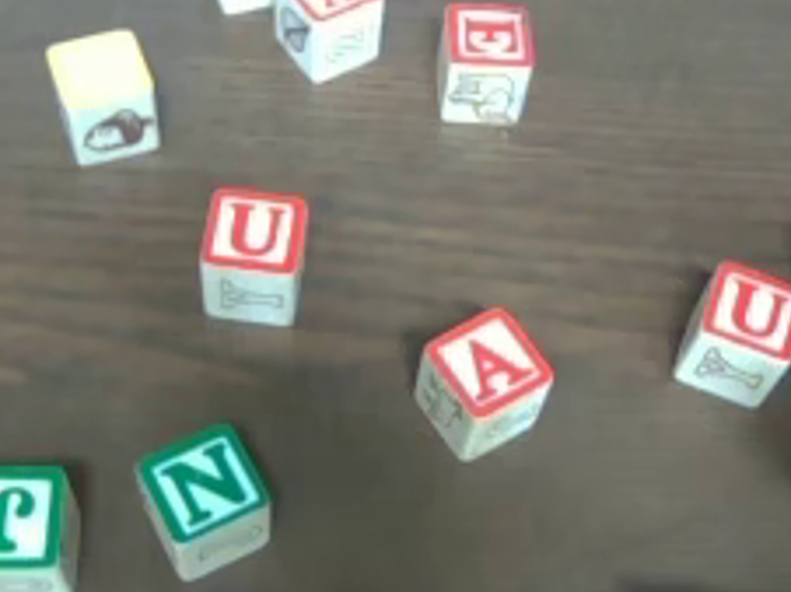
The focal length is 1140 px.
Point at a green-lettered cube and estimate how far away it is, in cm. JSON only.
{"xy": [208, 502], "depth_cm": 31.1}
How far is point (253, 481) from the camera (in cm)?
31.5
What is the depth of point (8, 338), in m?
0.366
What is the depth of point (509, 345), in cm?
34.3
